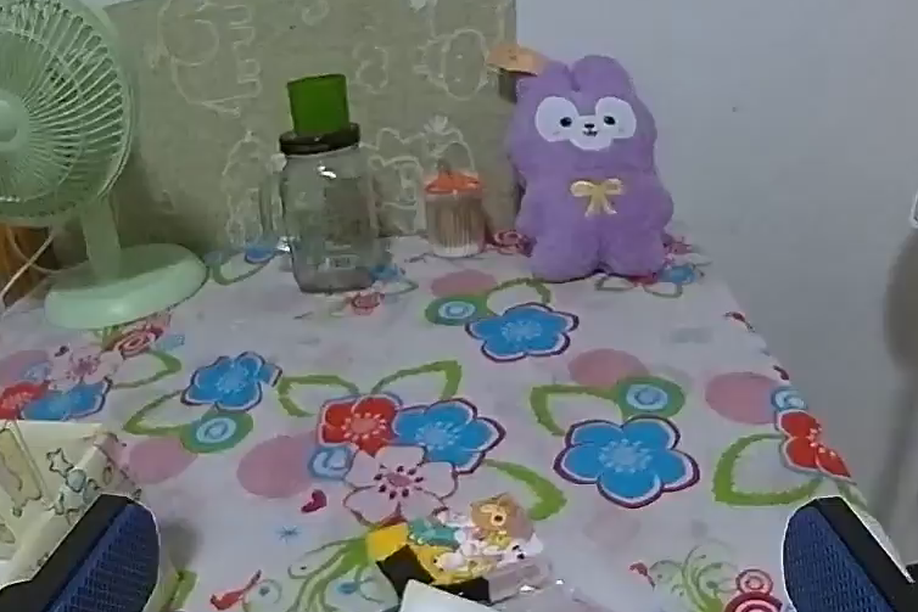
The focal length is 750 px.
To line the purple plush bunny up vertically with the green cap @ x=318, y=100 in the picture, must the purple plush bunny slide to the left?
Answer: Yes.
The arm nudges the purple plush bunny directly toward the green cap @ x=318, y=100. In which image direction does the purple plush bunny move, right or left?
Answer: Left.
